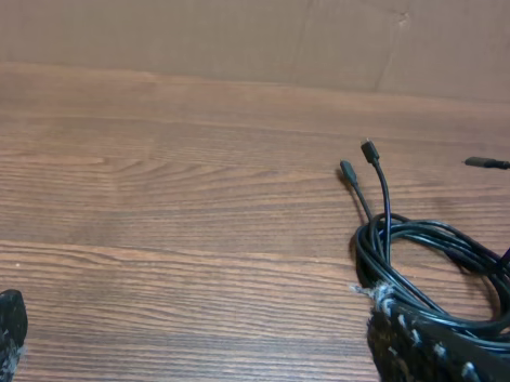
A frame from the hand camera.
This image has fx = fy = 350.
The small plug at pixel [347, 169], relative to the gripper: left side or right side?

Right

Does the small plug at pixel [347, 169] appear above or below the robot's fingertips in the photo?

Above

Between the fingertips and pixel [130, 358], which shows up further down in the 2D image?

Pixel [130, 358]

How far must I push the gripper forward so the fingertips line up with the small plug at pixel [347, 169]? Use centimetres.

Around 27.4 cm

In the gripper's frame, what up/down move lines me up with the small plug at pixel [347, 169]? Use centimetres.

7.4 cm down

